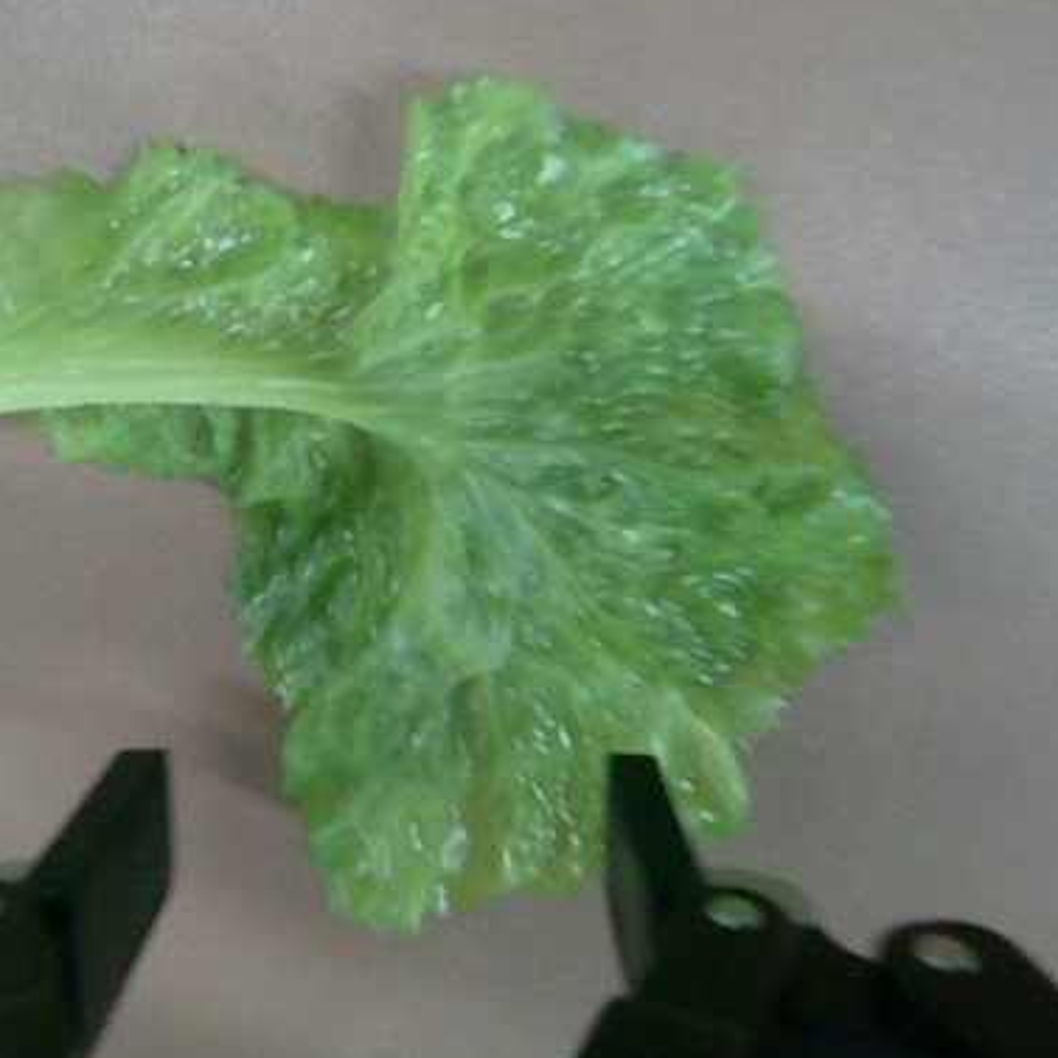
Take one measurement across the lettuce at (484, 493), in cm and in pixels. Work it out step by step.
Actual span ≈ 14.0 cm
Edge pixels: (122, 178), (761, 734)
Span in the image = √((761 − 122)² + (734 − 178)²) = 847 px
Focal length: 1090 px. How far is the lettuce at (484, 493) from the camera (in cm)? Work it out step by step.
Distance from the camera = focal length × actual span ÷ span in the image = 1090 × 14.0 ÷ 847 = 18.0 cm
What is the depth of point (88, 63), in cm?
16.8
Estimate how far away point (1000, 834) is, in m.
0.21
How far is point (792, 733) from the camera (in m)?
0.20
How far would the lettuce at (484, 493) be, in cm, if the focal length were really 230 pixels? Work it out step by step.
Distance from the camera = focal length × actual span ÷ span in the image = 230 × 14.0 ÷ 847 = 3.8 cm
